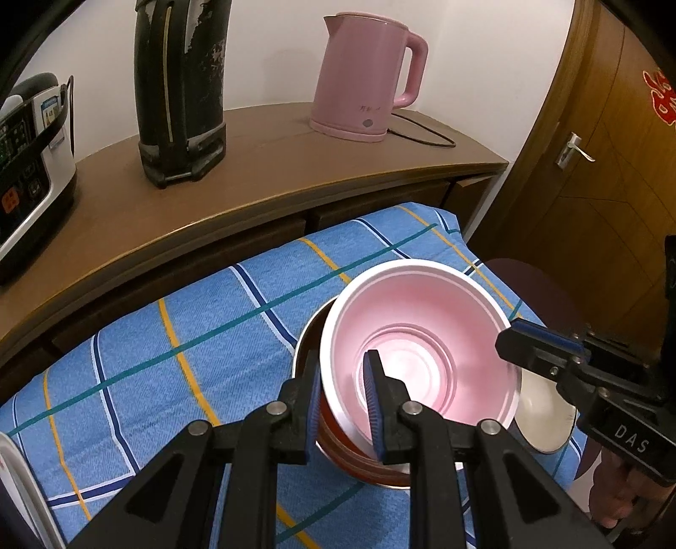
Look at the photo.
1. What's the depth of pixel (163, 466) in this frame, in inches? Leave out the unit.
1.9
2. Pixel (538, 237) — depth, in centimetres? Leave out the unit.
74.7
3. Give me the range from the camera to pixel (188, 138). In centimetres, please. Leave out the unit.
19.9
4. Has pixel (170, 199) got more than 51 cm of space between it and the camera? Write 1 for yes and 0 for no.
0
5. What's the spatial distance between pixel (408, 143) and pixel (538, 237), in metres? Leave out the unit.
0.698
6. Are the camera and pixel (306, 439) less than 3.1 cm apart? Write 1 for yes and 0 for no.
0
